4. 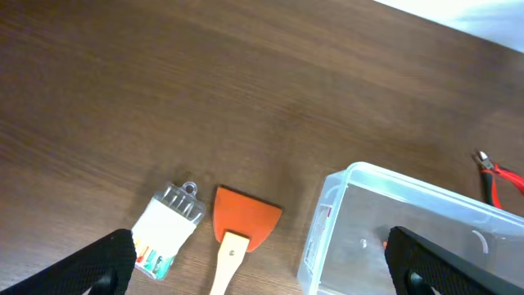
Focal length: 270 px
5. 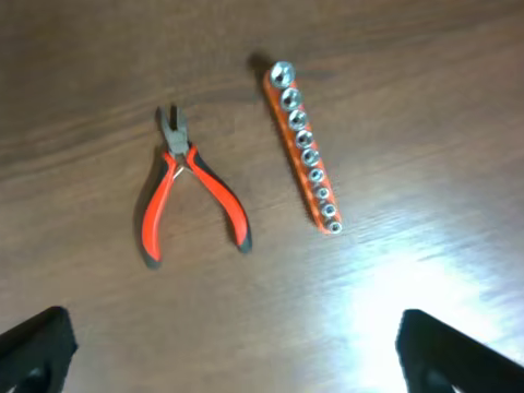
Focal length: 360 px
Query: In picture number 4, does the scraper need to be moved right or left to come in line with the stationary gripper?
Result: right
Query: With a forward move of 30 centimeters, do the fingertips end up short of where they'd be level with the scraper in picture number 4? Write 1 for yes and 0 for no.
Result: 0
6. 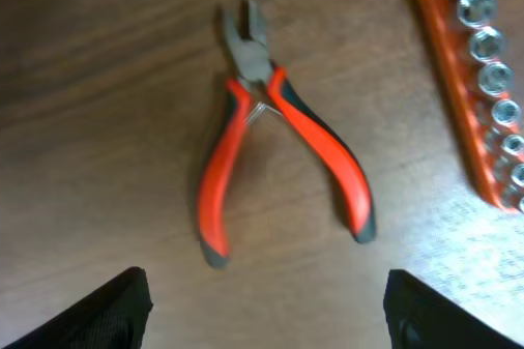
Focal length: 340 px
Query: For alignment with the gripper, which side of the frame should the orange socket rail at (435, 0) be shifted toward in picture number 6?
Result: left
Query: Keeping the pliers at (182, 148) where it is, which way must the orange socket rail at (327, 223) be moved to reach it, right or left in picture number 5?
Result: left
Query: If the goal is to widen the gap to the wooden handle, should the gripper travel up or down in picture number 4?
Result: up
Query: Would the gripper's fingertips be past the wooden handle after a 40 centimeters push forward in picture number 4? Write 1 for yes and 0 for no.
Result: 1
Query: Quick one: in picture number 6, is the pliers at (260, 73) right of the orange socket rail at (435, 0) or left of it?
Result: left
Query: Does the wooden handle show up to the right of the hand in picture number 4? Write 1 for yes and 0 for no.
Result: 0
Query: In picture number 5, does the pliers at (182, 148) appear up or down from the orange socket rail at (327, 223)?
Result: up
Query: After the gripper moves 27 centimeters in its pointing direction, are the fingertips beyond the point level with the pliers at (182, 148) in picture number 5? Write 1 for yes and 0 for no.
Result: 1
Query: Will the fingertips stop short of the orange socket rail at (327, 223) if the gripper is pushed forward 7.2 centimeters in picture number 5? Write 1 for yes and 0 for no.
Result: 1
